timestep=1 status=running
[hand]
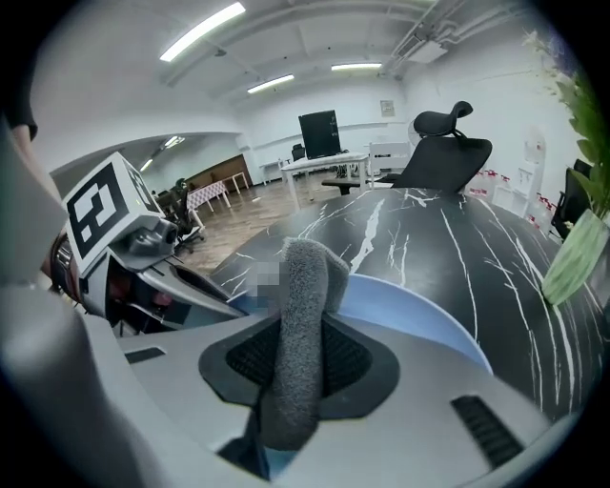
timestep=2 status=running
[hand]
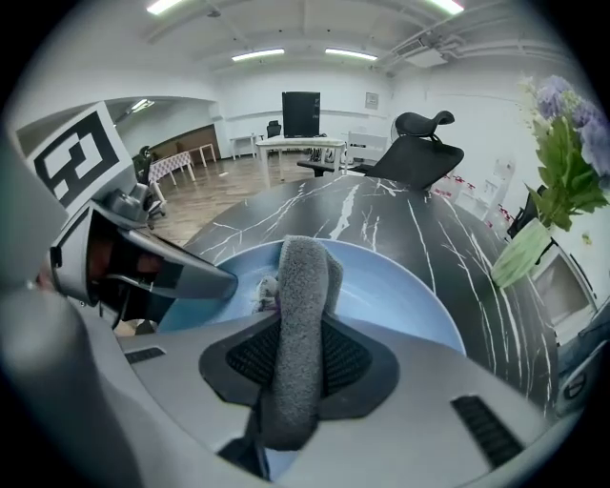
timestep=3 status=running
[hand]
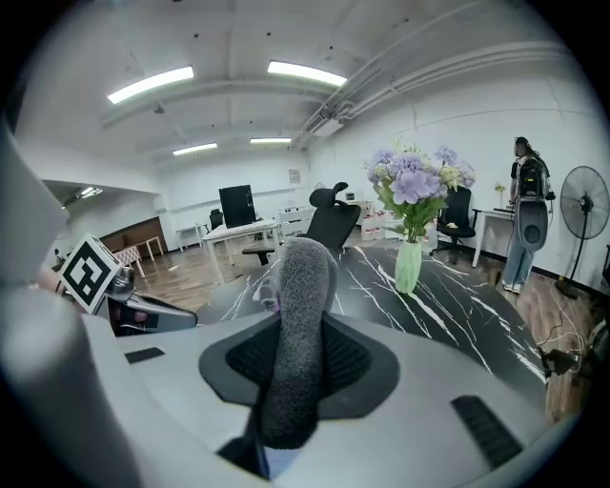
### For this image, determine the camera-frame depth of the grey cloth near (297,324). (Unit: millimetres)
87

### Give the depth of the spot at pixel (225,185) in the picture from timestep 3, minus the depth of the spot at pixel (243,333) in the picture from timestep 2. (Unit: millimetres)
4317

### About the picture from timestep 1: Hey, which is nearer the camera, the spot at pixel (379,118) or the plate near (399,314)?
plate near (399,314)

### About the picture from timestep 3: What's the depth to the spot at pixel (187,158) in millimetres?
3649

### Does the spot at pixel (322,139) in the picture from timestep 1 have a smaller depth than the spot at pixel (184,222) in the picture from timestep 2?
yes

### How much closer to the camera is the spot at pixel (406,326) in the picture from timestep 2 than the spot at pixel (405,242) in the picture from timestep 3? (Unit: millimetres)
163

